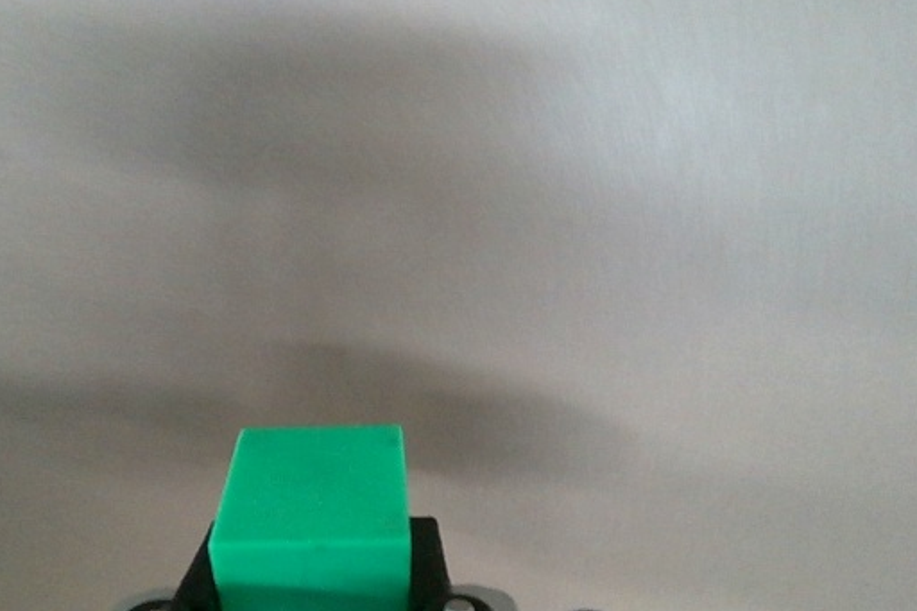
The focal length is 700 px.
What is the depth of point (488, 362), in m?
0.191
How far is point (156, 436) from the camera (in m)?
0.211
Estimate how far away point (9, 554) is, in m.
0.232
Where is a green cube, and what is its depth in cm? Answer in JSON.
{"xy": [314, 572], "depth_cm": 12.3}
